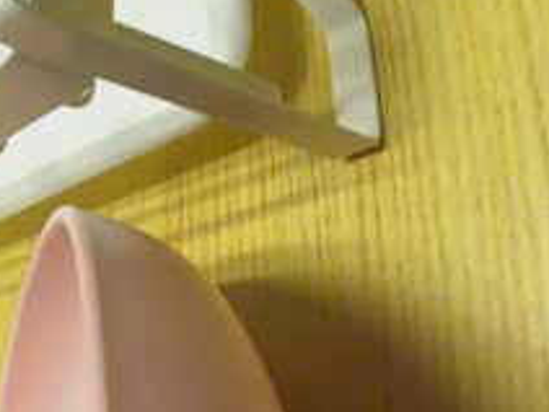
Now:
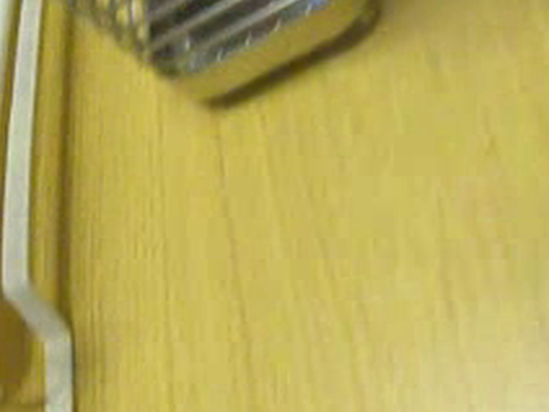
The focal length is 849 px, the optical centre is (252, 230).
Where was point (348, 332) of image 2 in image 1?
out of view
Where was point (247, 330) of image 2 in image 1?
out of view
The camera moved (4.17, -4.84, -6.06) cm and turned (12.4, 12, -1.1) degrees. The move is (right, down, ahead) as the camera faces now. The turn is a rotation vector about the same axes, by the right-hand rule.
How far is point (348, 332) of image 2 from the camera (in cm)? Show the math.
In image 1: out of view, so can't triangulate
Depth: about 19.9 cm
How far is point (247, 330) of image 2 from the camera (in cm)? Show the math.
In image 1: out of view, so can't triangulate
Depth: about 21.8 cm
